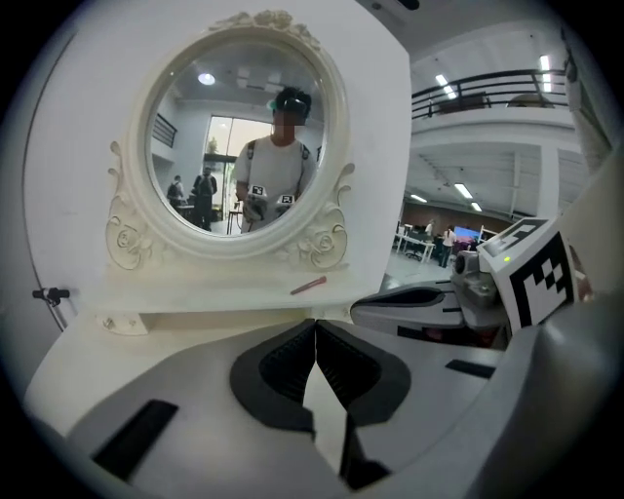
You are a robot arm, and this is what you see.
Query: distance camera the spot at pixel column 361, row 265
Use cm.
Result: 53.6
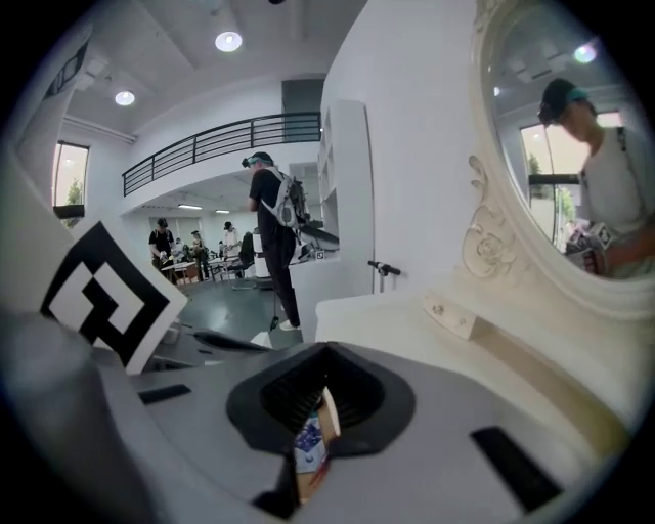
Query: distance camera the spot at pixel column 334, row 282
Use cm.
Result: 110.9
